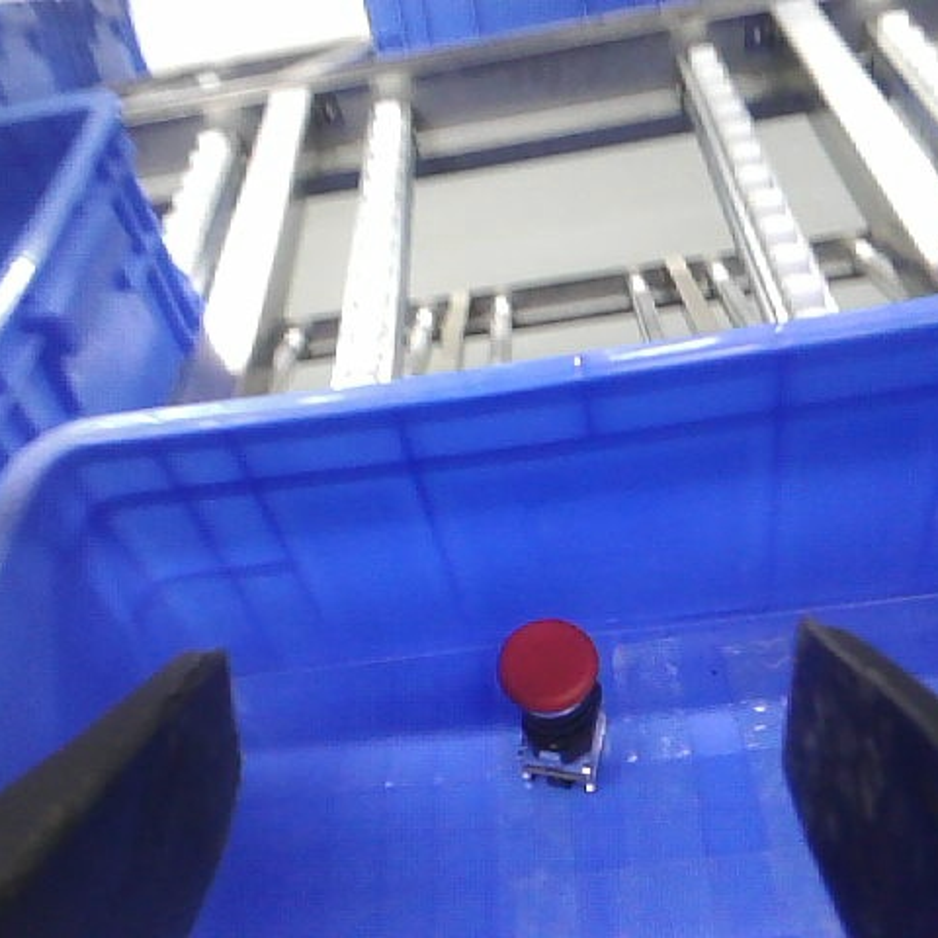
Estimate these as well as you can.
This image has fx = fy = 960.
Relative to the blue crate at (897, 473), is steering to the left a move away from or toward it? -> away from
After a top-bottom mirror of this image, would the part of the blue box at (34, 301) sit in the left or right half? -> left
